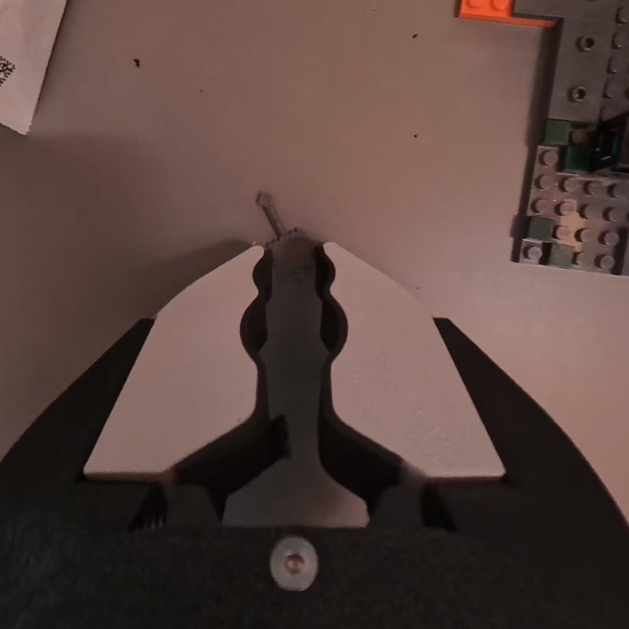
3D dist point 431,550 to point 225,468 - 3.4 centimetres
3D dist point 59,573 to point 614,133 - 17.3 centimetres
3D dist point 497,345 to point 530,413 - 8.0 centimetres
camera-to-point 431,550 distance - 5.5 centimetres
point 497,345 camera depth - 15.1 centimetres
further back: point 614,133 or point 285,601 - point 614,133
